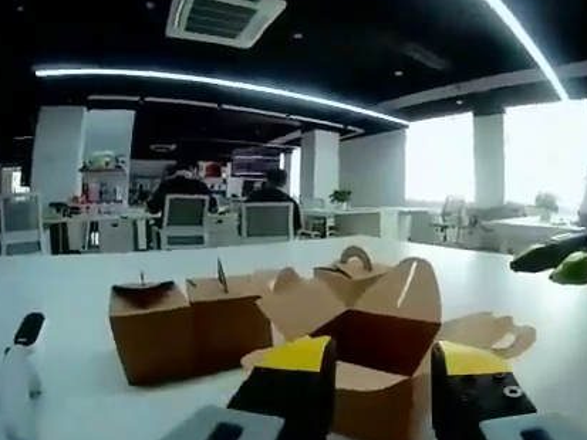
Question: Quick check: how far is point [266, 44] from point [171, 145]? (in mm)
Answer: I'd say 3365 mm.

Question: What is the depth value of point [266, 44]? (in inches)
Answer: About 118.3 in from the camera.

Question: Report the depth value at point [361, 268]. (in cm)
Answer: Somewhere near 44.6 cm.

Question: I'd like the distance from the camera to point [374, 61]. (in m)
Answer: Roughly 3.277 m.

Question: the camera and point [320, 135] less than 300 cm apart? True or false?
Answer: false

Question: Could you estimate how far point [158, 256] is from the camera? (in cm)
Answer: The camera is 94.9 cm from point [158, 256].

